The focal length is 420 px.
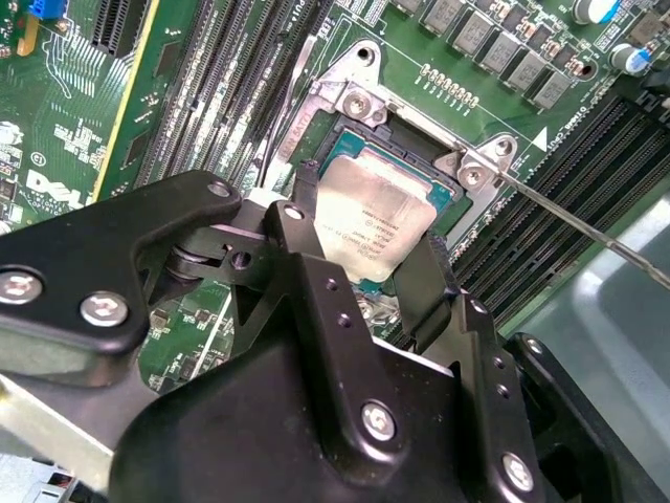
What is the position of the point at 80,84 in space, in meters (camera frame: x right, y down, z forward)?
(-0.082, -0.053, 0.133)

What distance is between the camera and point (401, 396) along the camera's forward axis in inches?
3.03

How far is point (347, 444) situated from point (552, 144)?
0.417ft

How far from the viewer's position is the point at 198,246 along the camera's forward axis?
3.85 inches

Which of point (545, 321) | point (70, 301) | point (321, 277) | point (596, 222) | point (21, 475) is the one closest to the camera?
point (70, 301)

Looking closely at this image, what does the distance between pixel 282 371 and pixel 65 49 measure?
0.411 feet

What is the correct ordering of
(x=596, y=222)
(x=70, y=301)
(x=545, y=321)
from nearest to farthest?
(x=70, y=301), (x=596, y=222), (x=545, y=321)

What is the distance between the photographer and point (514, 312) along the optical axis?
0.582 ft

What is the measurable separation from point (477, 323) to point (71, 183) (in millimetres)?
148

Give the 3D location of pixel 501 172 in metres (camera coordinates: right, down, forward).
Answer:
(0.056, -0.026, 0.138)

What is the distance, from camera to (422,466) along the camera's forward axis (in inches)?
2.60

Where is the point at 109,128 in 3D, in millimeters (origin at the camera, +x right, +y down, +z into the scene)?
(-76, -41, 140)

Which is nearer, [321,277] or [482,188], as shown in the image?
[321,277]

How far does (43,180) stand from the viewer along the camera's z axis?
15.1 cm

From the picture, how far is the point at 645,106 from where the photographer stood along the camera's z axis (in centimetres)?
12.0

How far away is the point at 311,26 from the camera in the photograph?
0.122 metres

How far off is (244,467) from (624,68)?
144mm

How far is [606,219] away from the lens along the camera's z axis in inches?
5.98

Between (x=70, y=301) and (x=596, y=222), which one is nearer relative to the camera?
(x=70, y=301)

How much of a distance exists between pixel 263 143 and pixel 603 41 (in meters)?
0.109

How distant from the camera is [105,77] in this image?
0.132 metres

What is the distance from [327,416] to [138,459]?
0.084 feet
